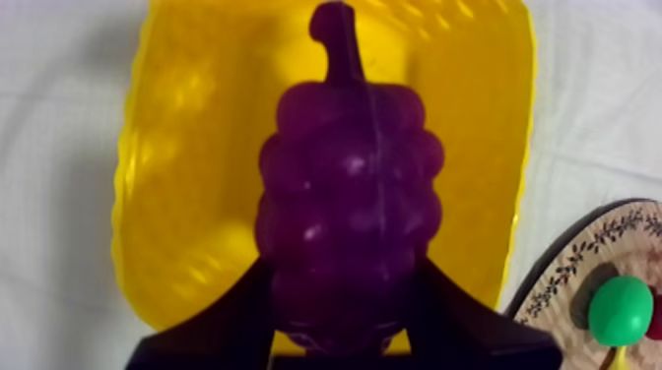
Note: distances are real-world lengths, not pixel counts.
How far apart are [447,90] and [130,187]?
0.643ft

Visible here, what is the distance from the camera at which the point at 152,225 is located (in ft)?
0.59

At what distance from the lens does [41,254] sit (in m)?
0.27

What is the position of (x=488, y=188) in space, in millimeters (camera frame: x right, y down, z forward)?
(83, 0, 189)

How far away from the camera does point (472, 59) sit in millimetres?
207

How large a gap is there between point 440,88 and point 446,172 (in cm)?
6.0

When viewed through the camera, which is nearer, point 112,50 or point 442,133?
point 442,133

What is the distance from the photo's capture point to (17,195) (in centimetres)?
26.2

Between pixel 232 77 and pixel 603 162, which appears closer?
pixel 232 77

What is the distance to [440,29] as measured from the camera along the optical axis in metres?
0.23

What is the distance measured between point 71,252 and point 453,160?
0.31 m

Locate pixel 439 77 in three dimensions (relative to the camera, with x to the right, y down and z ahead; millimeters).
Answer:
(74, -75, 243)

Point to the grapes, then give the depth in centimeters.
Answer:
(345, 197), 10.2 centimeters

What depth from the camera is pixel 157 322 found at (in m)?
0.16

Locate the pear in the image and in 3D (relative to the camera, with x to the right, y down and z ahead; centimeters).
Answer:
(621, 309), at (24.9, 10.4, 24.4)

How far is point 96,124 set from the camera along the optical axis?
26.2 centimetres

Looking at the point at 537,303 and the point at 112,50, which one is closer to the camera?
the point at 112,50

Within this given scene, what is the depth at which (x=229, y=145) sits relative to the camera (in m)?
0.26

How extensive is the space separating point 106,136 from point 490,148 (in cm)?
27.4
